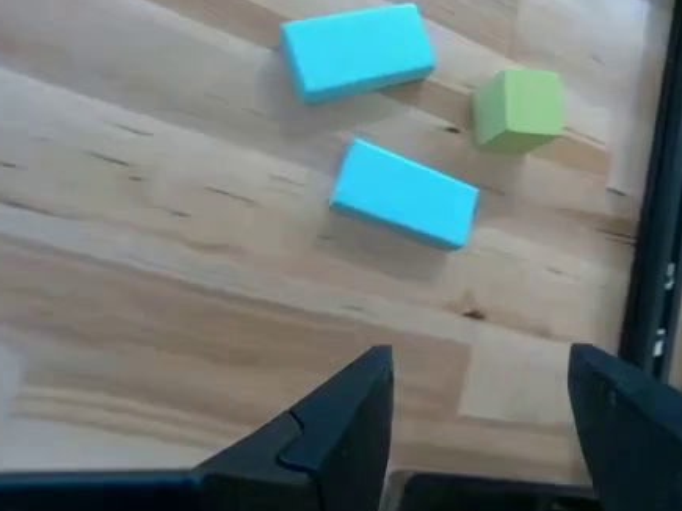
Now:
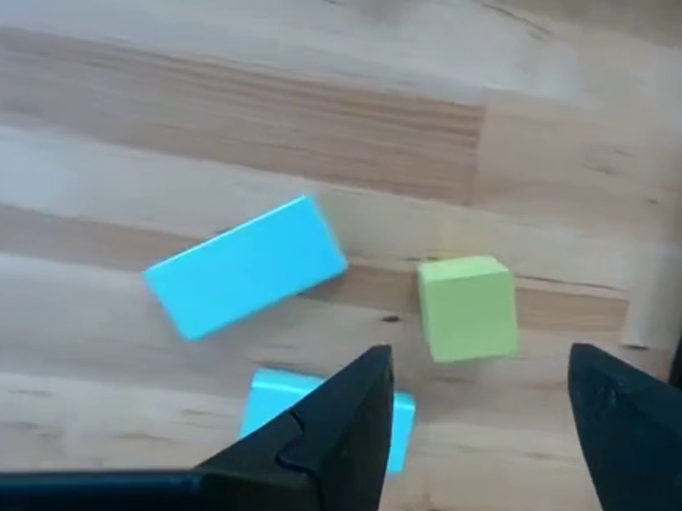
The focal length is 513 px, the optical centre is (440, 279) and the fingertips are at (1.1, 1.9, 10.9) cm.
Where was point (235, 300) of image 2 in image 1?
[356, 62]
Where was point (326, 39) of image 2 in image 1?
out of view
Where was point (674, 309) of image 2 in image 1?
[640, 168]
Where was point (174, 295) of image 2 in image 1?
[306, 46]
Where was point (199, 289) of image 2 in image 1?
[328, 46]
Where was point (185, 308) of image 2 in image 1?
[314, 58]
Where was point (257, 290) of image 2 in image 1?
[367, 63]
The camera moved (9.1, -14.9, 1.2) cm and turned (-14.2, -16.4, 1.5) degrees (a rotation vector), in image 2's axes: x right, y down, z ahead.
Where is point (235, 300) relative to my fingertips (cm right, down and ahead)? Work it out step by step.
In image 1: (356, 62)
Lens distortion: small
With the camera's turn undone = (356, 62) rotated by (14.2, 16.4, -1.5) degrees = (495, -106)
Shift in y = -106 - 300 = -406 px
Pixels from centre = -106 - 279 = -385 px
Depth = (focal length * move down - pixels from centre * move ahead) / shift = (513 * (-14.9) - (-385) * 1.2) / (-406) = (-7643.7 - (-462)) / (-406) = -7181.7 / (-406) = 17.7 cm
Right of the camera = (x - centre x) * depth / focal length = (235 - 440) * 17.7 / 513 = -7.1 cm
Down from the camera = (y - centre y) * depth / focal length = (300 - 279) * 17.7 / 513 = 0.7 cm
From the fingertips = (right, down, depth) - fingertips = (-7.1, 0.7, 17.7) - (1.1, 1.9, 10.9) = (-8.2, -1.2, 6.8) cm
Would the fingertips close on that exact spot? no
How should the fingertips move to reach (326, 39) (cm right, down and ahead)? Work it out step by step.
In image 1: out of view, so can't triangulate
Depth ≈ 18.1 cm
Right of the camera = (x - centre x) * depth / focal length = (326 - 440) * 18.1 / 513 = -4.0 cm
Down from the camera = (y - centre y) * depth / focal length = (39 - 279) * 18.1 / 513 = -8.5 cm
From the fingertips = (right, down, depth) - fingertips = (-4.0, -8.5, 18.1) - (1.1, 1.9, 10.9) = (-5.1, -10.4, 7.2) cm
Would the fingertips close on that exact spot? no
